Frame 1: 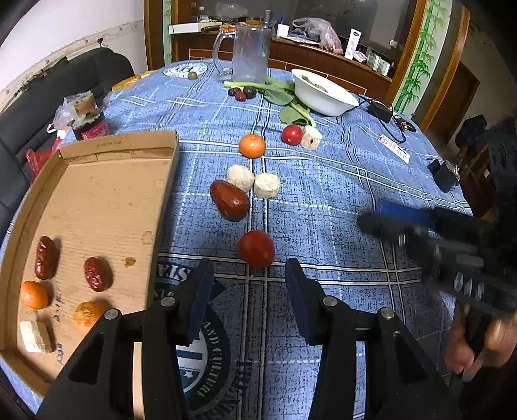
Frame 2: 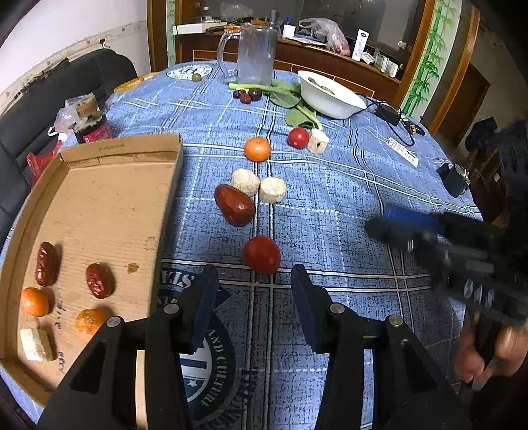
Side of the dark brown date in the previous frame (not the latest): left.
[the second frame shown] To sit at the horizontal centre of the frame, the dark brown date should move right.
